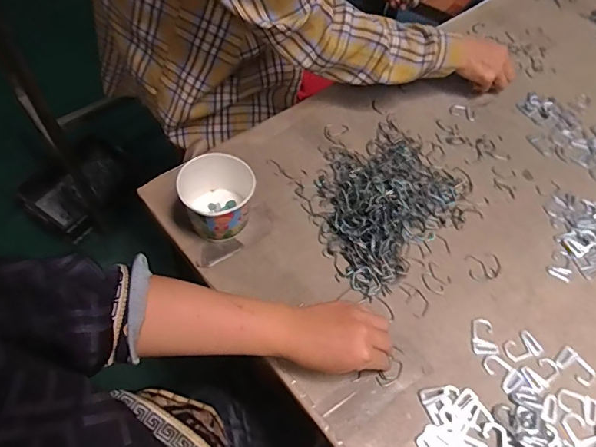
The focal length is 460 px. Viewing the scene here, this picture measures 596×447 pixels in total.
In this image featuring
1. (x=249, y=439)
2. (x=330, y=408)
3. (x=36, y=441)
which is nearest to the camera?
(x=36, y=441)

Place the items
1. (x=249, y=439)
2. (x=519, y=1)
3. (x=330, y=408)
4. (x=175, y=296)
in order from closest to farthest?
(x=175, y=296), (x=330, y=408), (x=249, y=439), (x=519, y=1)

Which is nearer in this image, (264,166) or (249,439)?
(249,439)

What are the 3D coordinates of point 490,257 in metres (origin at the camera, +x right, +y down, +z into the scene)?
(0.250, 0.044, 0.608)

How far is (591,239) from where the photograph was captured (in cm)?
62.7

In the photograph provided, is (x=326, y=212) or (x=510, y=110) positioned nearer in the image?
(x=326, y=212)

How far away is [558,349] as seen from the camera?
54.7 centimetres

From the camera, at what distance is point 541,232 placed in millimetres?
638

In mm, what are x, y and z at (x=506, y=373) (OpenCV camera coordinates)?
(232, 168, 523)

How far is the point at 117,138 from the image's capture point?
70.71 inches

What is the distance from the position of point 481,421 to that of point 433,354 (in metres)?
0.080

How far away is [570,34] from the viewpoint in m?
0.929

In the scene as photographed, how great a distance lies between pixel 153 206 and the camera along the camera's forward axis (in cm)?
62.7

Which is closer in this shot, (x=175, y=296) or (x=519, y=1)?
(x=175, y=296)

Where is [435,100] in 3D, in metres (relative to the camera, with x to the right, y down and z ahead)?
(0.229, -0.205, 0.776)

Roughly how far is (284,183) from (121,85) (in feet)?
1.548

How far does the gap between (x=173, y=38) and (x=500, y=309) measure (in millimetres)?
618

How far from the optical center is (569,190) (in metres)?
0.686

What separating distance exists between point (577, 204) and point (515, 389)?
0.305m

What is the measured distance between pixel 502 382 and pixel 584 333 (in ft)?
0.416

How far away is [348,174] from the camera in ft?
2.159

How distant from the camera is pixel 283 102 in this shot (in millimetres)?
851

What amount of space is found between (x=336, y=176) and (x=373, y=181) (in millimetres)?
54
